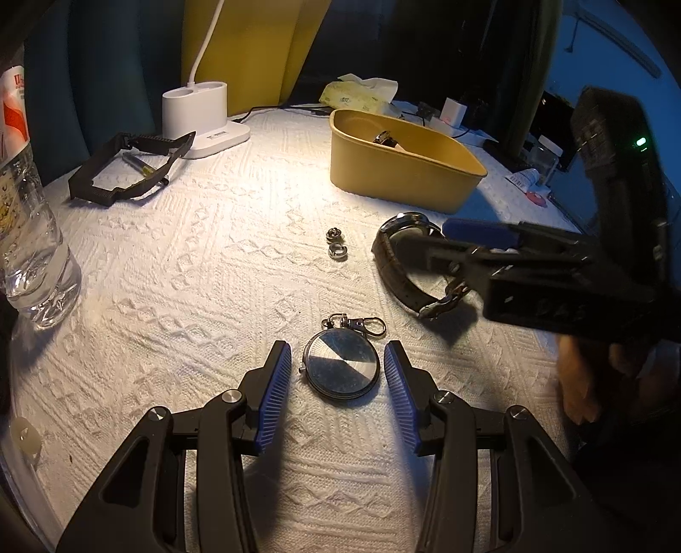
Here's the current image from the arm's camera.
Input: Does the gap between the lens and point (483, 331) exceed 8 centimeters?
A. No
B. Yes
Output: B
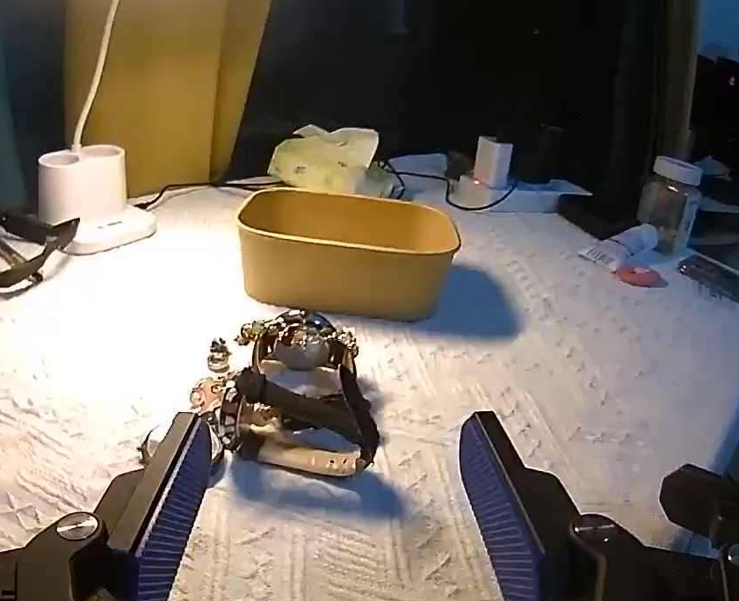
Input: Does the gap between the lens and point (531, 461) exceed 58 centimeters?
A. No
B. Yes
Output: A
